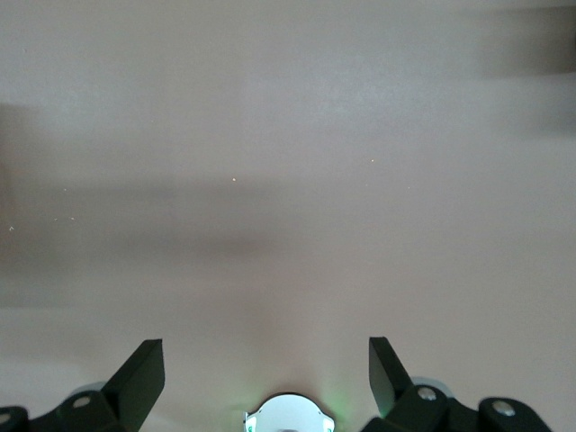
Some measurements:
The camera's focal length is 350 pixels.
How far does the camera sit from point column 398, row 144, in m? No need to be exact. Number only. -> 0.60
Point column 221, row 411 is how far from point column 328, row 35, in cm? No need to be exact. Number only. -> 77
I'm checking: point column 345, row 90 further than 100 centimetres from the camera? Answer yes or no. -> no
